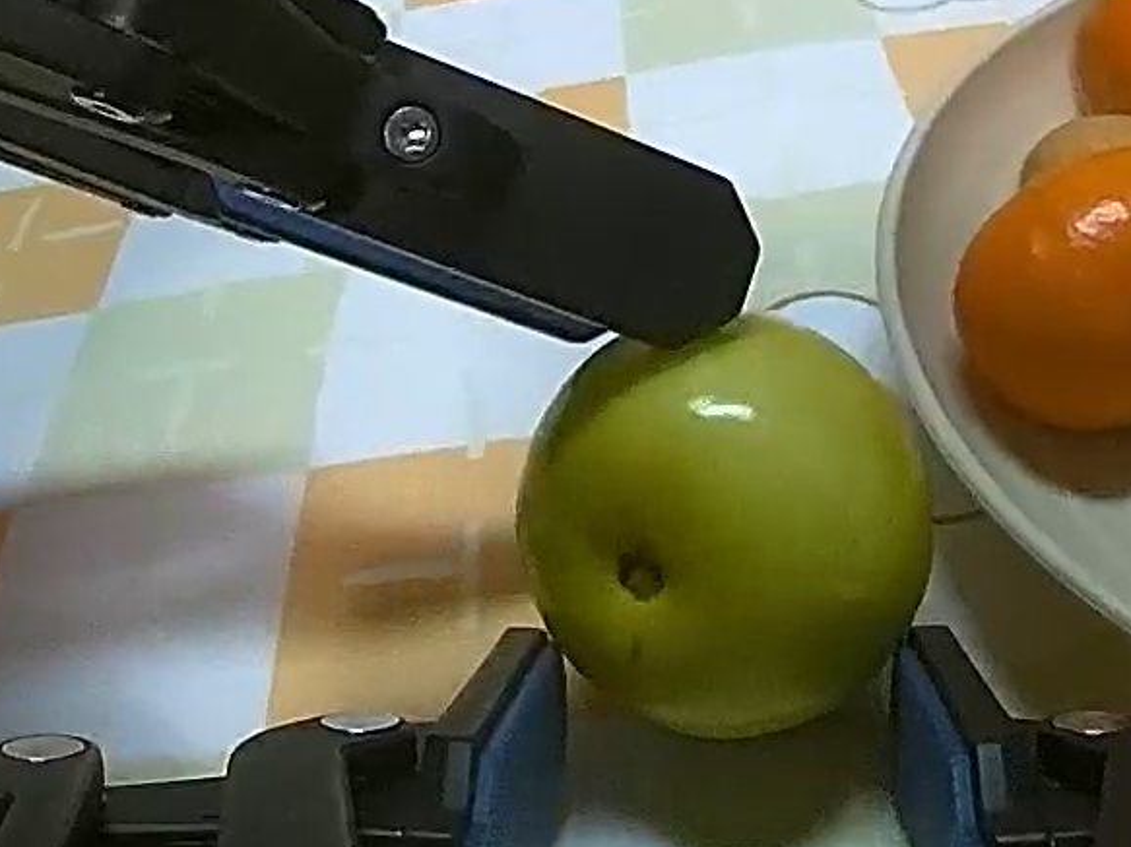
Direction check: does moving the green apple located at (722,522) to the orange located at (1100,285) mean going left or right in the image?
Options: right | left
right
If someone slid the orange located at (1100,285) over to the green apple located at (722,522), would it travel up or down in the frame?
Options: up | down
down
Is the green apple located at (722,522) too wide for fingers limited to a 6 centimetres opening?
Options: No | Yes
No
